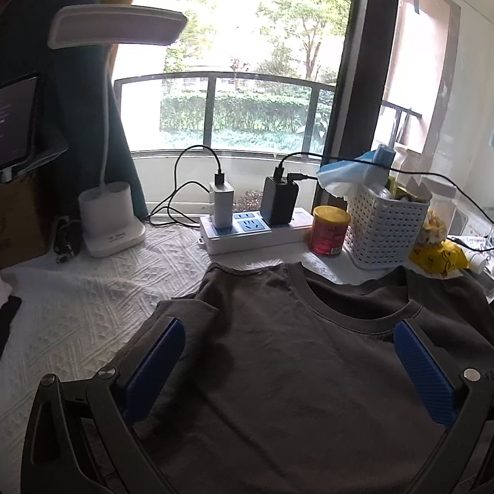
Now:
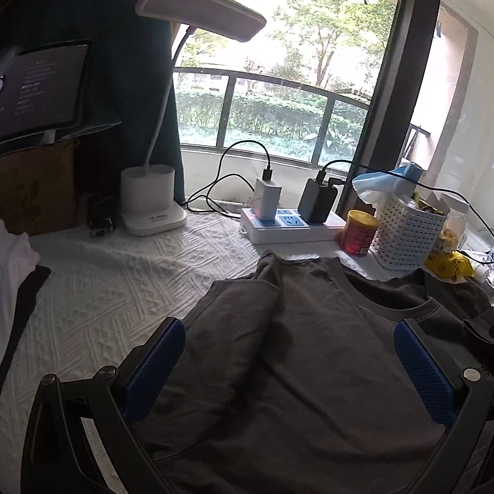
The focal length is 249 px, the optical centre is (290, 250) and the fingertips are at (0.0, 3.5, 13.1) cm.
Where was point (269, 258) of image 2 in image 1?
[212, 273]
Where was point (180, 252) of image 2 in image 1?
[134, 271]
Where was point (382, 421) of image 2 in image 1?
[332, 458]
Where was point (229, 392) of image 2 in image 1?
[152, 422]
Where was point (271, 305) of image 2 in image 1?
[204, 328]
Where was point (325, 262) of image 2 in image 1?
[284, 269]
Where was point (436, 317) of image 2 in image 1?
[419, 322]
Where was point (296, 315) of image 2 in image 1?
[243, 334]
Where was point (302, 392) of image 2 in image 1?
[236, 423]
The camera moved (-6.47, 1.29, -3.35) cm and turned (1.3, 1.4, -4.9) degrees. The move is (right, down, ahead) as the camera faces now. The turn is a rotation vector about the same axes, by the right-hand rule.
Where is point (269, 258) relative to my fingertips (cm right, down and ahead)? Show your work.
Same point in image 1: (212, 273)
Lens distortion: small
Without the rotation = (212, 273) rotated by (-1.3, -1.4, 4.9) degrees = (203, 272)
Shift in x = 203 − 269 = -66 px
Pixels from centre = 203 − 290 = -87 px
Depth = (focal length × move right − pixels from centre × move ahead) / shift = (249 × (-6.47) − (-87) × (-3.35)) / (-66) = (-1611.03 − 291.45) / (-66) = -1902.48 / (-66) = 28.8 cm
Right of the camera = (x − centre x) × depth / focal length = (269 − 290) × 28.8 / 249 = -2.4 cm
Down from the camera = (y − centre y) × depth / focal length = (258 − 250) × 28.8 / 249 = 0.9 cm
Offset = (right, down, depth) − fingertips = (-2.4, 0.9, 28.8) − (0.0, 3.5, 13.1) = (-2.4, -2.6, 15.7) cm
Between the fingers? no
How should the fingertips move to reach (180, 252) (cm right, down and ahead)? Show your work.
Same point in image 1: (134, 271)
Lens distortion: too large to triangulate
Depth by eye ≈ 29.8 cm
Right of the camera ≈ -14.1 cm
Down from the camera ≈ 0.2 cm
Offset = (right, down, depth) − fingertips = (-14.1, 0.2, 29.8) − (0.0, 3.5, 13.1) = (-14.1, -3.3, 16.7) cm
Between the fingers? no
